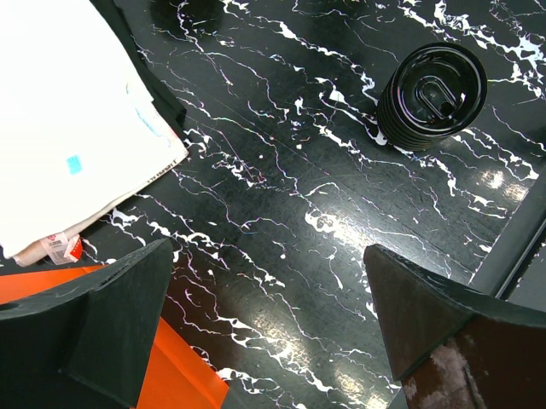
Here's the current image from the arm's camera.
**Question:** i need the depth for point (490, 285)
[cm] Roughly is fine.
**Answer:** 38 centimetres

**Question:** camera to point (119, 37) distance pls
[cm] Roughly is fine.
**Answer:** 42 centimetres

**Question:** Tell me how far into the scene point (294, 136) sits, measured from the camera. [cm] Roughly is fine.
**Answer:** 42 centimetres

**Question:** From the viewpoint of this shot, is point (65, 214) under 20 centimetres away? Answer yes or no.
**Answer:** no

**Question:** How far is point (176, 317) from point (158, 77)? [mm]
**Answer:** 311 millimetres

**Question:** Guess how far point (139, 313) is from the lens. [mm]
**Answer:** 112 millimetres

